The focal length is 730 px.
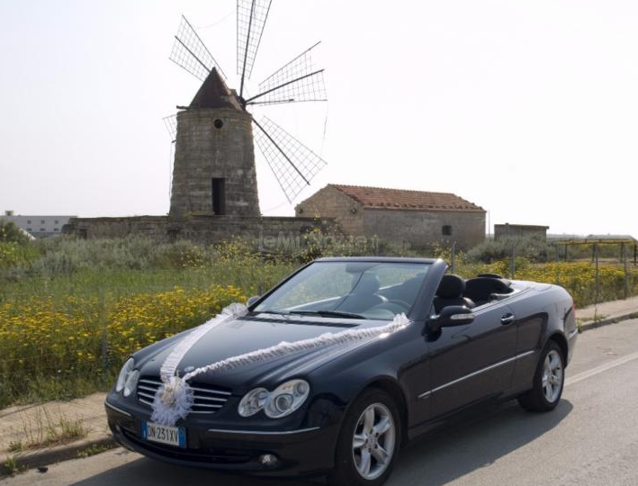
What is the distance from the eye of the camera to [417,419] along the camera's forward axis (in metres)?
5.07

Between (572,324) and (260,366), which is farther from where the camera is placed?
(572,324)

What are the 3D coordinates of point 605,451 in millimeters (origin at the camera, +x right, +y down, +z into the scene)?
(2135, 1555, 5491)

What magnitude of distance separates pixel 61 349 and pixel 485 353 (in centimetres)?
441

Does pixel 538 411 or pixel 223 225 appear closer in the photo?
pixel 538 411

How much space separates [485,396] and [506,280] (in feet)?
5.44

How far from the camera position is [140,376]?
4933mm

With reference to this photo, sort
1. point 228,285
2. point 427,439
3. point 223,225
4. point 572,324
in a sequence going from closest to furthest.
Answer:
1. point 427,439
2. point 572,324
3. point 228,285
4. point 223,225

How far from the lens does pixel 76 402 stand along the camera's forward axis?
22.7 ft

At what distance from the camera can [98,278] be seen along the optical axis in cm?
1388

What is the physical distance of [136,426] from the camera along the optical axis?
4.70 metres

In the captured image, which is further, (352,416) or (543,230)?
(543,230)

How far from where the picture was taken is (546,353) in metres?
6.73

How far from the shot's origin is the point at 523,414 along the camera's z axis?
6712mm

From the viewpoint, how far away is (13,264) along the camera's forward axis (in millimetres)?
18602

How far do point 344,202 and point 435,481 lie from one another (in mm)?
34084

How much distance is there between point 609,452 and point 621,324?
902 centimetres

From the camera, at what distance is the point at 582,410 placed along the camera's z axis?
22.3 feet

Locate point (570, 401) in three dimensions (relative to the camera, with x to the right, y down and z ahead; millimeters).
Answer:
(2455, 1548, 7169)

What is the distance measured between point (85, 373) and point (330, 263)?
297 centimetres

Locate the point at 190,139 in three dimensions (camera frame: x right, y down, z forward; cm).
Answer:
(-535, -428, 3053)

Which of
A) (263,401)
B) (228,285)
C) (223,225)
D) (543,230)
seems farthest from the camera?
(543,230)

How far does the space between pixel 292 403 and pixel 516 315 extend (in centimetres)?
275
